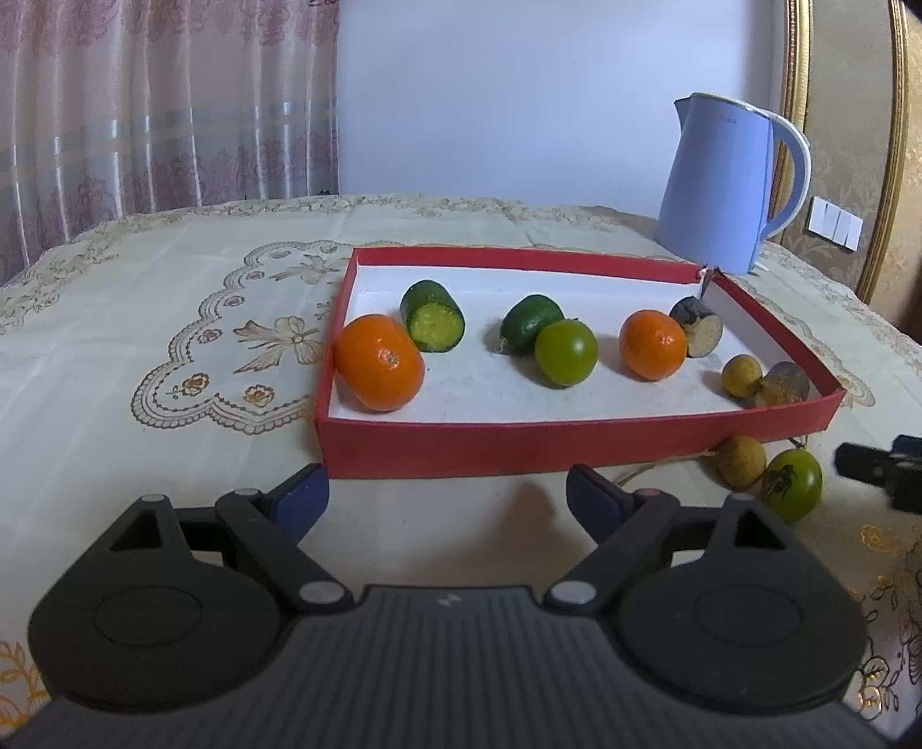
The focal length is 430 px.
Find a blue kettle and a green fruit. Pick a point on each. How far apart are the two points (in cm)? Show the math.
Blue kettle: at (712, 219), depth ≈ 44.5 cm
Green fruit: at (565, 347), depth ≈ 21.6 cm
Gap across the image ≈ 32.2 cm
Depth gap = 44.5 − 21.6 = 22.9 cm
Total distance = √(gap across the image² + depth gap²) = √(32.2² + 22.9²) = 39.5 cm
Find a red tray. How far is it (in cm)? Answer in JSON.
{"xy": [648, 422], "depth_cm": 16.3}
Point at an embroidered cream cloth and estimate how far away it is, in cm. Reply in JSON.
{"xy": [161, 347], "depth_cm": 23.8}
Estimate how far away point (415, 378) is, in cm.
19.3
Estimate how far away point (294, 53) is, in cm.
91.3
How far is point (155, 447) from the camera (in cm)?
16.8
